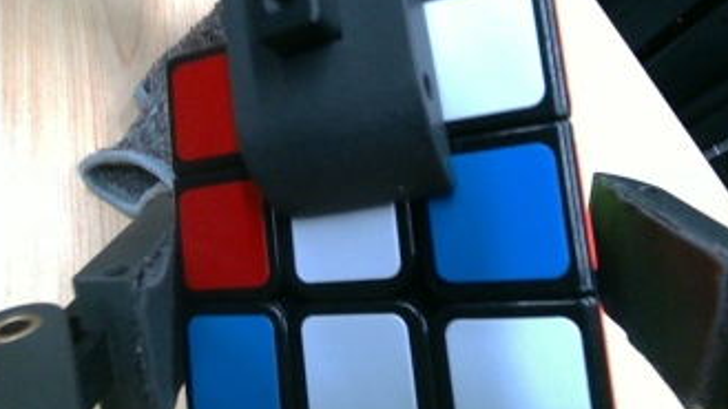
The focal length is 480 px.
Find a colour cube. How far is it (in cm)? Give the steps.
Position in the image: (394, 317)
Endpoints: (183, 249), (580, 195)
Size in pixels = sqrt((580 - 183)^2 + (249 - 195)^2) = 401 px
Real size: about 6.4 cm
Distance from the camera = focal length * real size / size in pixels = 480 * 6.4 / 401 = 7.7 cm
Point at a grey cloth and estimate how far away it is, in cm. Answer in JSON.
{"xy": [127, 173], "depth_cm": 16.7}
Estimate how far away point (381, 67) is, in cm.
7.3
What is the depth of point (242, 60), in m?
0.078
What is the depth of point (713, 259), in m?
0.063
